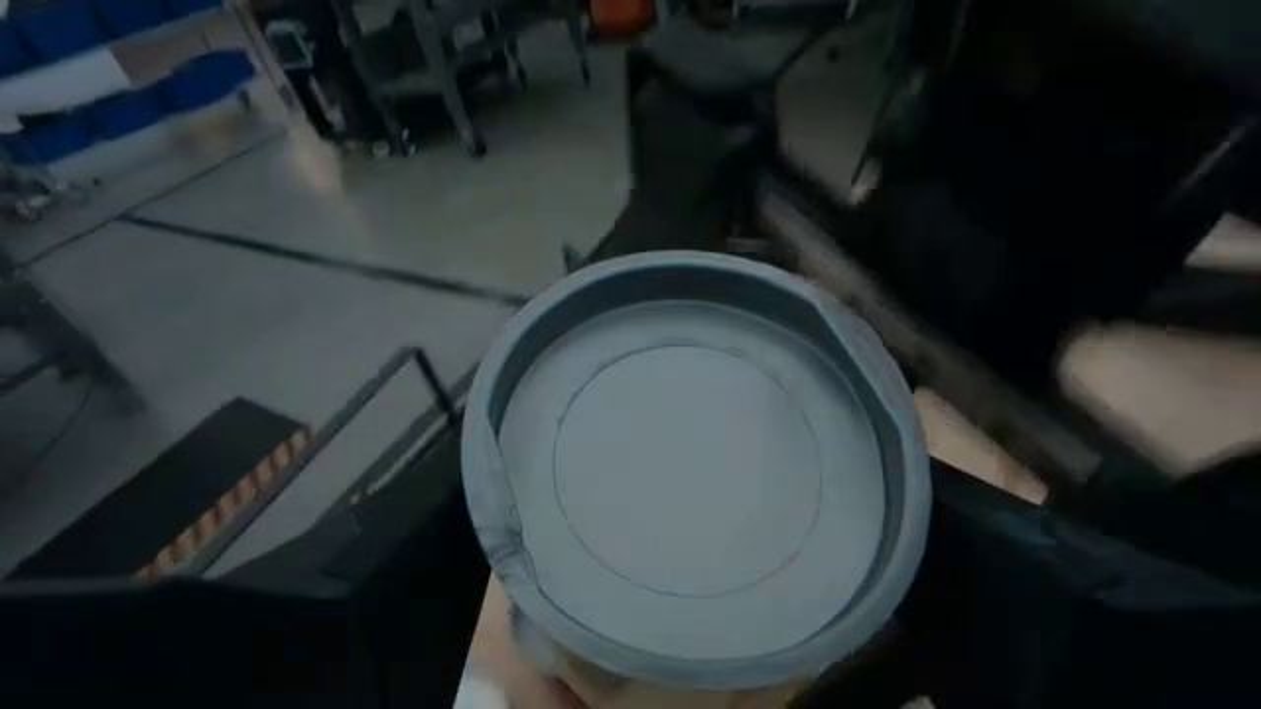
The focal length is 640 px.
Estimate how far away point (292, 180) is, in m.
3.932
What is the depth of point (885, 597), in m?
0.079
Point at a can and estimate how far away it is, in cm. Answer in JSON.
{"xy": [694, 473], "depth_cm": 9.7}
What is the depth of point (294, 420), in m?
2.107
